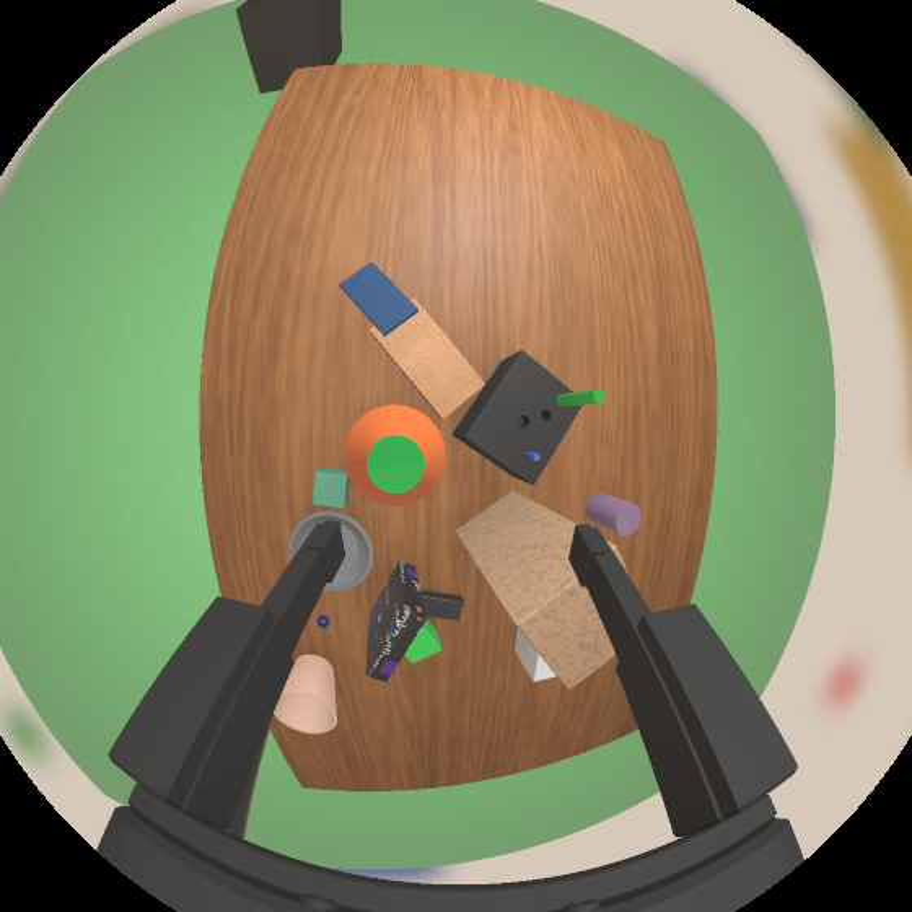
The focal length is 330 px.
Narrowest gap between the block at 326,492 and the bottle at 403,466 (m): 0.014 metres
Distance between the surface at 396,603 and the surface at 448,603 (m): 0.085 metres
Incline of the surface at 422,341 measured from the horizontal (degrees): 0°
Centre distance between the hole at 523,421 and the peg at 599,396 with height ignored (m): 0.042 metres
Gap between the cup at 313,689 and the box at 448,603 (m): 0.122 metres
